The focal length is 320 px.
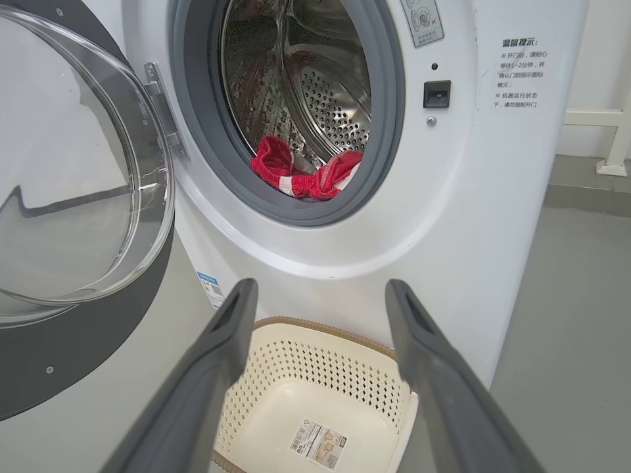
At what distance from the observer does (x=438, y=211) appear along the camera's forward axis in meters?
0.320

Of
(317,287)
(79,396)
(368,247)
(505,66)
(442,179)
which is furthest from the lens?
(79,396)

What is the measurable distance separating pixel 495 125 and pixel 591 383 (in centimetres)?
48.9

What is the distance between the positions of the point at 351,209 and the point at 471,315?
0.181m

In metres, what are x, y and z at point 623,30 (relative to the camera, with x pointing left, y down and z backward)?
(-0.744, -0.499, -0.750)

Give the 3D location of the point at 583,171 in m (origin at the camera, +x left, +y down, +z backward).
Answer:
(-0.734, -0.178, -0.880)

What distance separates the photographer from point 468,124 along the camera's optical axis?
0.895 ft

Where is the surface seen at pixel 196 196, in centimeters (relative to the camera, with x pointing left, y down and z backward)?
(20.6, -6.8, -54.8)

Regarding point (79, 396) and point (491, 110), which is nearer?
point (491, 110)

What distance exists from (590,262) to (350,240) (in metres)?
0.622

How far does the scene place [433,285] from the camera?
14.54 inches

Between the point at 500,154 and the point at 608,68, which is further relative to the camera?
the point at 608,68

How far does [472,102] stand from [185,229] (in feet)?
1.713

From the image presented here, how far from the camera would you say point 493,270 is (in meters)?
0.319

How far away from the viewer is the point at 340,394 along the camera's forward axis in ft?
1.761

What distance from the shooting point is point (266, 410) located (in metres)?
0.537

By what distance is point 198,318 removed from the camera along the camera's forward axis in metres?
0.747

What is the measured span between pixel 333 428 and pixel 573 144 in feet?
3.321

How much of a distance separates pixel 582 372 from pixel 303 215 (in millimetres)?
510

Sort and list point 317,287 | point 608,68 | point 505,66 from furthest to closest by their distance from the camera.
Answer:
point 608,68 > point 317,287 > point 505,66

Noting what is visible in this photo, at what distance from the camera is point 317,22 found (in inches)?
22.07

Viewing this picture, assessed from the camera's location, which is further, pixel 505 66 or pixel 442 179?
pixel 442 179

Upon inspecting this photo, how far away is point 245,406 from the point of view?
52.2cm
